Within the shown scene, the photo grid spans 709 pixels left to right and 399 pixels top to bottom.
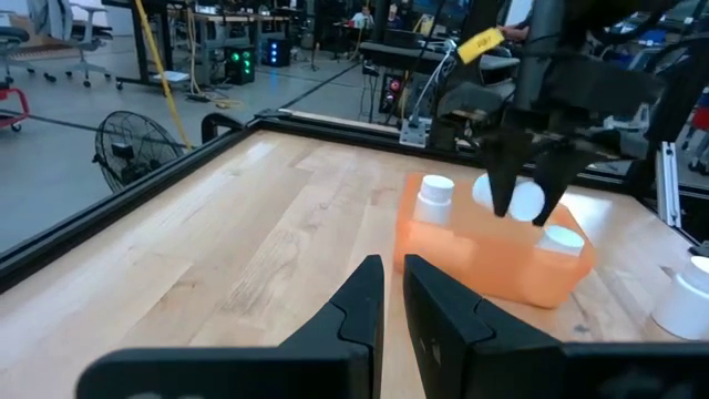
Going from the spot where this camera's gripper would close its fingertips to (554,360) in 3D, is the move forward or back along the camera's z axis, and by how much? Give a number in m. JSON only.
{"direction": "back", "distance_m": 0.072}

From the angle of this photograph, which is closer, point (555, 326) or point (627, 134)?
point (627, 134)

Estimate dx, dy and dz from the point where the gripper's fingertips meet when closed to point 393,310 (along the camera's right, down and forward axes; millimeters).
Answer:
(22, 77, 209)

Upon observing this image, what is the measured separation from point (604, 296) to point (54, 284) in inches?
20.40

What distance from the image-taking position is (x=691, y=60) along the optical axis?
0.55 m

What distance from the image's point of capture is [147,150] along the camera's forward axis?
1.56 m

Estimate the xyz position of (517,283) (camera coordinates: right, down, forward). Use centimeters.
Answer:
(15.3, 7.6, 34.1)

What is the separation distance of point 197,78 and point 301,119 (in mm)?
3747

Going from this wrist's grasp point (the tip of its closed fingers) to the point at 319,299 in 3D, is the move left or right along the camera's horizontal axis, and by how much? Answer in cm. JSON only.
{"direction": "left", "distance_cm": 4.4}

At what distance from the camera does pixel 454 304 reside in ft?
0.24

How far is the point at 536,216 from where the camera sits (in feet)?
1.06

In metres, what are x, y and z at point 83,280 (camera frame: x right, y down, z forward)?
(-0.232, 0.066, 0.300)

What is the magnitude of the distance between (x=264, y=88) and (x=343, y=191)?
4.04 metres

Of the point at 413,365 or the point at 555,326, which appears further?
the point at 555,326

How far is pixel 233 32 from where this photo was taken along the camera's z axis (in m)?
4.36

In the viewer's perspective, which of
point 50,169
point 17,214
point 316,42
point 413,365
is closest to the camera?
point 413,365

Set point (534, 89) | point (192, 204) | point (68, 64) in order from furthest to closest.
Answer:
point (68, 64) → point (192, 204) → point (534, 89)

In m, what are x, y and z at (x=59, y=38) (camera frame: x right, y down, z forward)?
(-2.840, -1.569, 3.383)

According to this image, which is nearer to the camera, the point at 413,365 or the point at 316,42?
the point at 413,365

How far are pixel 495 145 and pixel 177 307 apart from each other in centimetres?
30.1

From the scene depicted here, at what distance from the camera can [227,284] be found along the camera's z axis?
320mm

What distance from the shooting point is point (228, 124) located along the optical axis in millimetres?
642

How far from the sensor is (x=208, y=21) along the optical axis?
153.24 inches

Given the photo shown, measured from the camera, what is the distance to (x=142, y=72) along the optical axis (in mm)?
3662

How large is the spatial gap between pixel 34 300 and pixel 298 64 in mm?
5044

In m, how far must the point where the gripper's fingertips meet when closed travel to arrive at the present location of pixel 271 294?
0.23

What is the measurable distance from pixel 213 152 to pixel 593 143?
1.645ft
